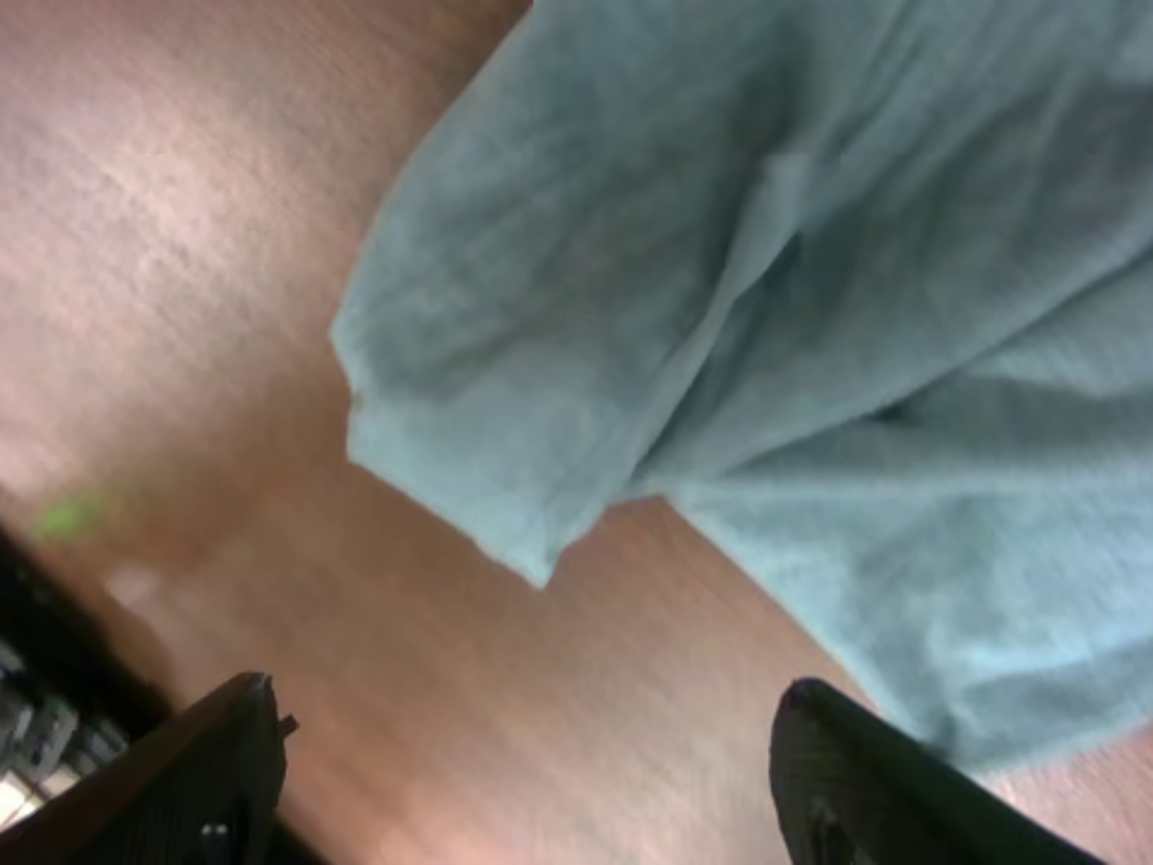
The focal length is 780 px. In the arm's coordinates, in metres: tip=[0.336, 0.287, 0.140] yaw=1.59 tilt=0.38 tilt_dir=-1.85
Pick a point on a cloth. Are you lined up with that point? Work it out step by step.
Cloth: pixel (829, 267)
Where the gripper would land: (679, 460)
Error right in the image ≈ 0.028 m
Error up in the image ≈ 0.042 m
Image right, in the arm's axes = (cos(yaw), sin(yaw)) = (cos(1.59), sin(1.59)) = (-0.019, 1.000)
Image up, in the arm's axes = (-sin(yaw), cos(yaw)) = (-1.000, -0.019)
Move = error right × image right + error up × image up = 0.028 × (-0.019, 1.000) + 0.042 × (-1.000, -0.019) = (-0.043, 0.027) m
Goal = tip + move = (0.336, 0.287) + (-0.043, 0.027) = (0.293, 0.314) m
Distance to move = √((-0.043)² + 0.027²) = 0.051 m
Lined up (within 0.02 m)? 0.051 ≥ 0.02, so no
